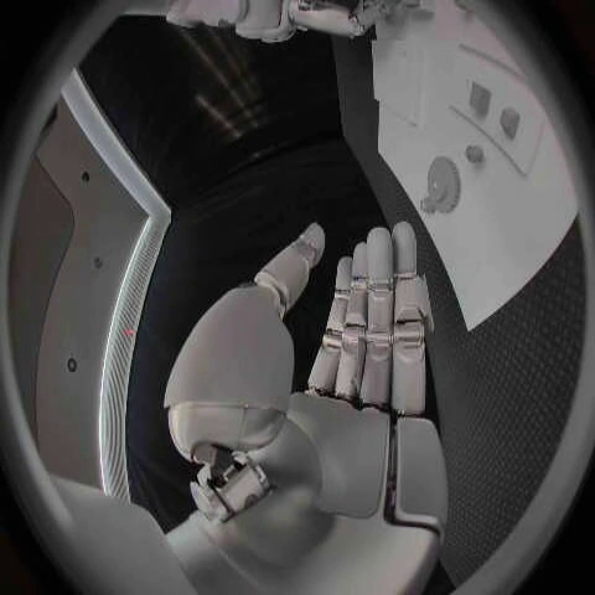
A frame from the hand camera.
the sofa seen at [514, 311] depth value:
Not found
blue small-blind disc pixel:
Blue small-blind disc not found
